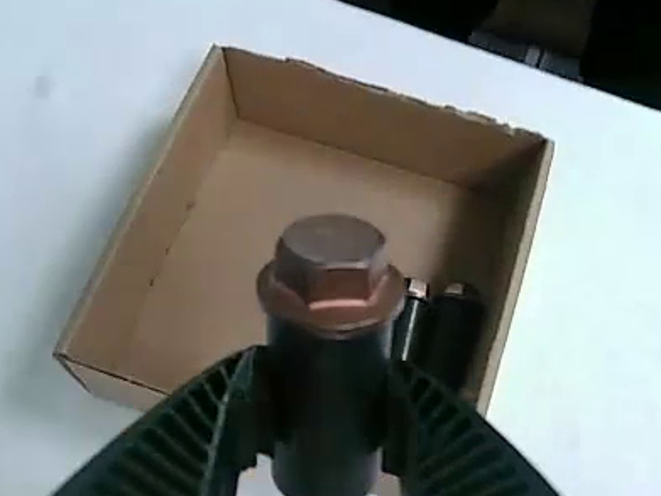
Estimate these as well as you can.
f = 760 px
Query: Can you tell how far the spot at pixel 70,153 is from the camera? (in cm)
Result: Maybe 37.5 cm.
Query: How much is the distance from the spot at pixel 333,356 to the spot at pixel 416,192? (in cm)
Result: 26.2 cm
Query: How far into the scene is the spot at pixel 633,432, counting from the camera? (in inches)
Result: About 12.4 in from the camera.
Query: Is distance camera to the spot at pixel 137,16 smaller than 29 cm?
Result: no
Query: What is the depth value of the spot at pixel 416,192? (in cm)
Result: It's about 36.5 cm away.
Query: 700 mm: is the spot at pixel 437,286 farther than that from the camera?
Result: no
